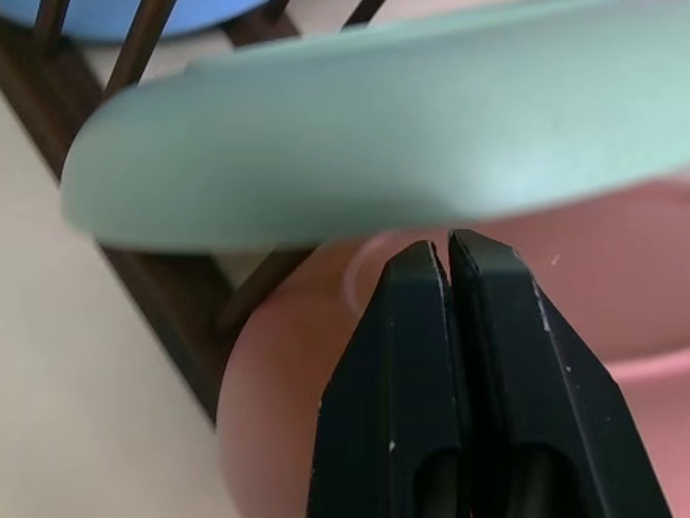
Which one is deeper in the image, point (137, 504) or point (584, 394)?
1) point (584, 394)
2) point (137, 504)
2
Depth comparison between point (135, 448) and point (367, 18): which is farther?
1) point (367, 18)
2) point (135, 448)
1
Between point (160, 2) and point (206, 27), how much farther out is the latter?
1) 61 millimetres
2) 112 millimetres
2
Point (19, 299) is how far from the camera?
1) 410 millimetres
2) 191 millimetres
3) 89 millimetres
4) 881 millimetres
2
